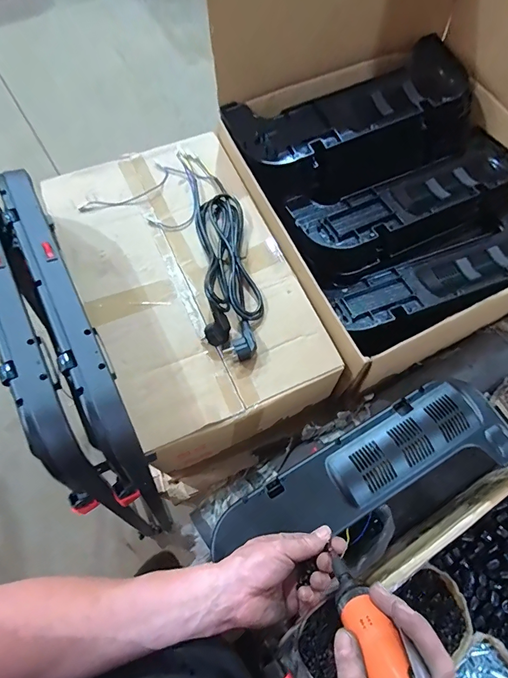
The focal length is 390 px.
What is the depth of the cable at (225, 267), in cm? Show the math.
Opposite edges: (225, 193), (240, 361)
Actual size: about 27.8 cm
Size in the image = sqrt((240 - 225)^2 + (361 - 193)^2) = 169 px
Depth = focal length * actual size / size in the image = 390 * 27.8 / 169 = 64.2 cm
